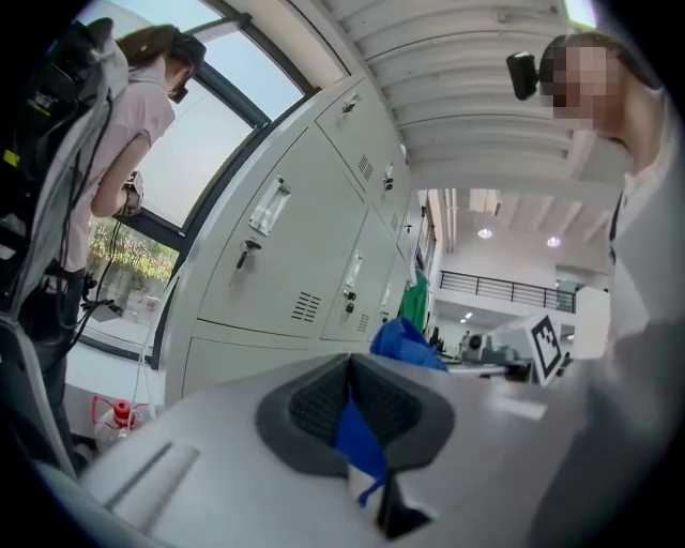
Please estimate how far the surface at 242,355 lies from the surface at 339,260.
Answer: 12.3 inches
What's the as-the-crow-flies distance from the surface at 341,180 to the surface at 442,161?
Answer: 72.8 inches
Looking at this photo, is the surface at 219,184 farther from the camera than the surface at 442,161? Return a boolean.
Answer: false
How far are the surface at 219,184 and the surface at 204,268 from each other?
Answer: 32.5 inches
